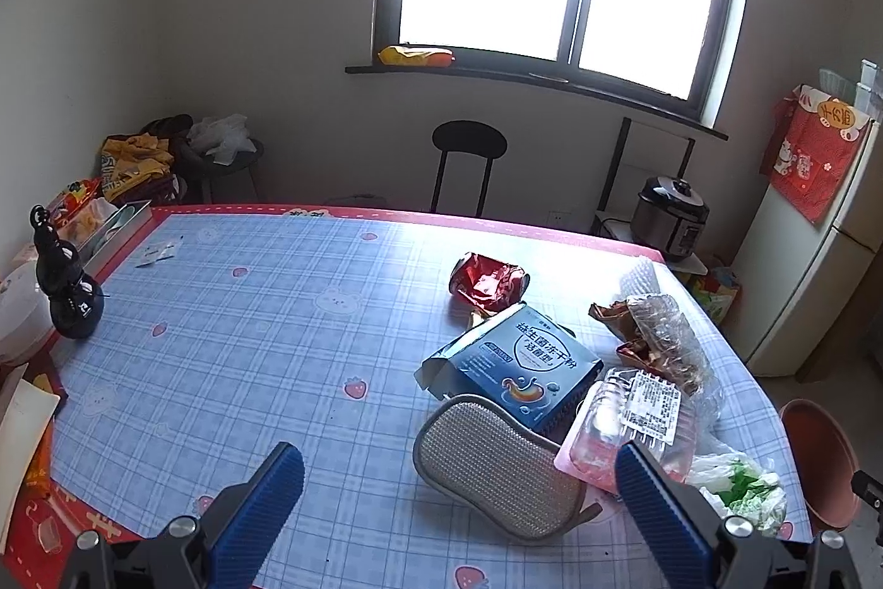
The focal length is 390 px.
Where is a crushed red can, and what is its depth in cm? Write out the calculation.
Position in the image: (489, 284)
Edges: (450, 276), (522, 297)
Apparent size = sqrt((522 - 450)**2 + (297 - 276)**2) = 75 px
Physical size ~ 9.7 cm
Distance from the camera = focal length * physical size / apparent size = 390 * 9.7 / 75 = 50.4 cm
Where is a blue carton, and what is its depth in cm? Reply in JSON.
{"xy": [517, 363], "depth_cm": 40.2}
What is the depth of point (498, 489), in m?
0.319
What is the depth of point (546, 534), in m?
0.308
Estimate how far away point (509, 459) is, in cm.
32.8
